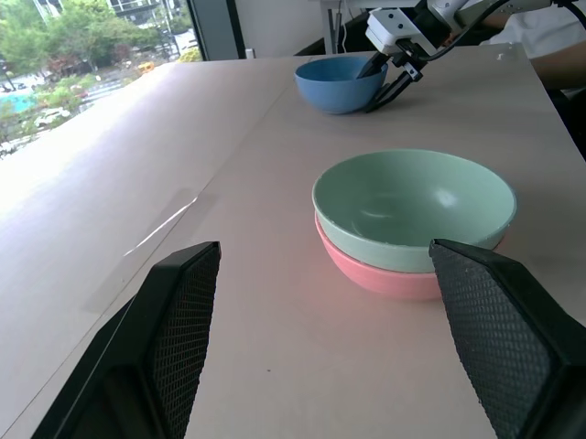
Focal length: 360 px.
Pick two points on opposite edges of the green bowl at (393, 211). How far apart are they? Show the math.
Real span ~ 12.0 cm
Endpoints: (316, 211), (515, 211)
Apparent span = 515 - 316 = 199 px
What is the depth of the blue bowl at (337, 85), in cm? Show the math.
Real span ~ 11.1 cm
Endpoints: (298, 85), (381, 85)
Apparent span = 381 - 298 = 83 px
Depth = focal length * real span / apparent span = 360 * 11.1 / 83 = 48.1 cm
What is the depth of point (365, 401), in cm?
20.5
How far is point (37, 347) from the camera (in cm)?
26.7
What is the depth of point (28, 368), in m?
0.254
